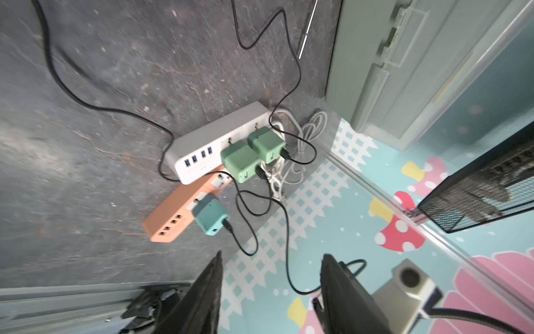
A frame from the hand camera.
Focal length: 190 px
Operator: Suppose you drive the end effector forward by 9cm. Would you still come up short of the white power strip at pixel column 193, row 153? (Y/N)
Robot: Y
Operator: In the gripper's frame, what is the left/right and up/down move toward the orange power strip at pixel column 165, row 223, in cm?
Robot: left 14.8cm and down 10.6cm
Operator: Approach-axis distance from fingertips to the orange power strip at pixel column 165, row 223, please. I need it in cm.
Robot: 13.9cm
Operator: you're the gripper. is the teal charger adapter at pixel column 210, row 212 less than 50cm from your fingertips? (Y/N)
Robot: Y
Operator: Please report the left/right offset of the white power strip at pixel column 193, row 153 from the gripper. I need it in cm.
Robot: left 9.2cm
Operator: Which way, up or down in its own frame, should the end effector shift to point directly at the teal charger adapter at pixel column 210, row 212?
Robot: down
